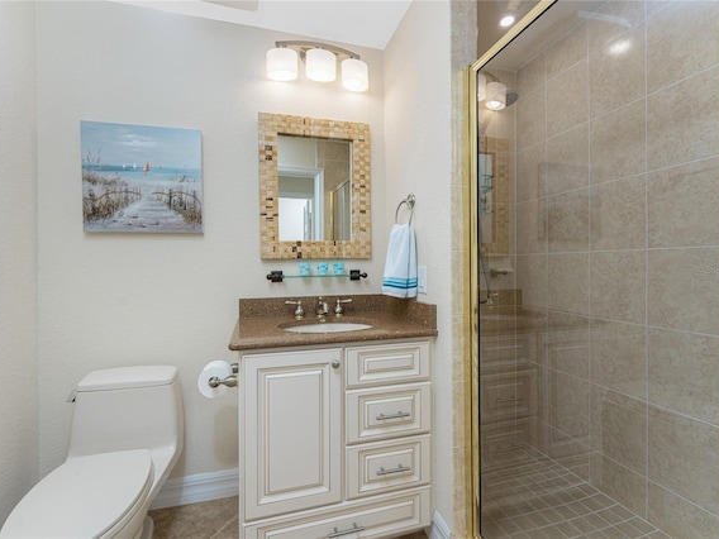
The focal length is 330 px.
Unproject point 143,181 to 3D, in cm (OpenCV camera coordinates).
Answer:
(-108, -44, 162)

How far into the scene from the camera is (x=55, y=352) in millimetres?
1530

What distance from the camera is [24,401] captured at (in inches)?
55.1

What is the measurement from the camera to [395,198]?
1909 millimetres

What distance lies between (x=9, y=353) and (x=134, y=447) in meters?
0.63

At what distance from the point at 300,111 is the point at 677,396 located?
212cm

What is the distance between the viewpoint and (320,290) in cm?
193

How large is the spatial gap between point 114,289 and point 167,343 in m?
0.37

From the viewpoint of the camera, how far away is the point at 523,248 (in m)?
1.49

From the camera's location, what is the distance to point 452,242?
137cm

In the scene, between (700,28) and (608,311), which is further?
(608,311)

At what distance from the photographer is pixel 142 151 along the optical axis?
1619mm

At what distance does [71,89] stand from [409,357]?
205 centimetres

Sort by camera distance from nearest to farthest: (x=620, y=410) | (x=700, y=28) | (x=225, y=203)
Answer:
(x=700, y=28), (x=620, y=410), (x=225, y=203)

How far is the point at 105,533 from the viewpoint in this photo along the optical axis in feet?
2.99

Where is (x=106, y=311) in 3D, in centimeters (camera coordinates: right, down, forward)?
(-126, 21, 159)

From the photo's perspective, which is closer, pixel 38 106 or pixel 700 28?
pixel 700 28

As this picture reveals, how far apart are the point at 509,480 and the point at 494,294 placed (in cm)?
77

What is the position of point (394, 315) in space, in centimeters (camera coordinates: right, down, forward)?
(19, 26, 188)

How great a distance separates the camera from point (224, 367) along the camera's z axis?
140 cm

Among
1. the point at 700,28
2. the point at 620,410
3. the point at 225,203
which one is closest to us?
the point at 700,28

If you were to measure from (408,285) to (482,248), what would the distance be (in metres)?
0.38

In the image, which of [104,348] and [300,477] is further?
[104,348]
